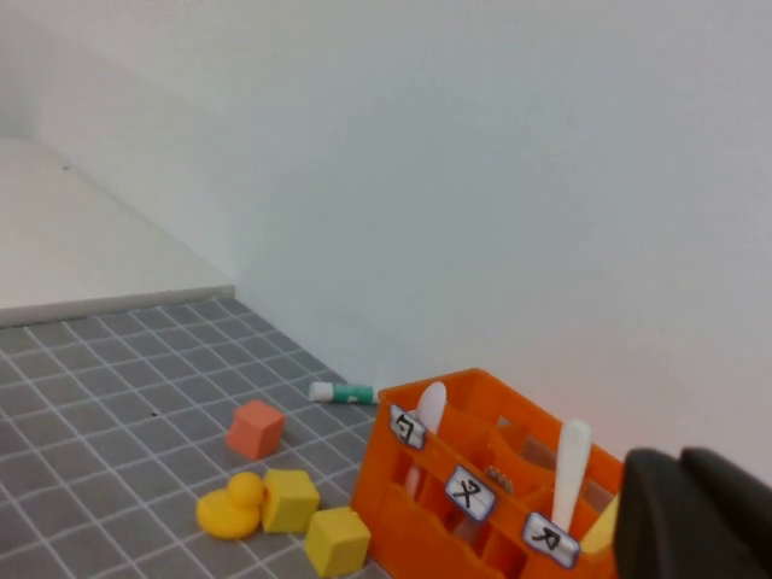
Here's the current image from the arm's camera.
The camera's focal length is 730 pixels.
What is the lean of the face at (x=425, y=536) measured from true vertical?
1°.
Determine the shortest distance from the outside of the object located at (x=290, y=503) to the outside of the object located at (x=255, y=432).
6.6 cm.
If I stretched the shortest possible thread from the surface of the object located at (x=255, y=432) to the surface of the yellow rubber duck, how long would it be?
7.8 cm.
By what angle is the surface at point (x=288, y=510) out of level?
87°.
